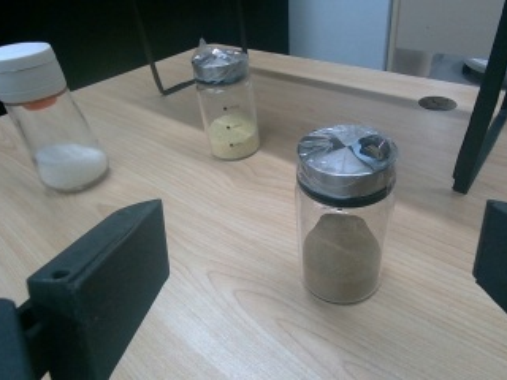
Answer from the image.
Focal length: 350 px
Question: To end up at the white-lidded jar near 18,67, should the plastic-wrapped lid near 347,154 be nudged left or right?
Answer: left

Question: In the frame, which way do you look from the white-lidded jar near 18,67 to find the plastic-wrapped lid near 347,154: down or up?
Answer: down

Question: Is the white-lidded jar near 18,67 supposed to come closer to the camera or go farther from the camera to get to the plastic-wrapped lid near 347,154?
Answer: closer

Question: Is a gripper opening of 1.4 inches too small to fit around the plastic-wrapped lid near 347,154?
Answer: yep

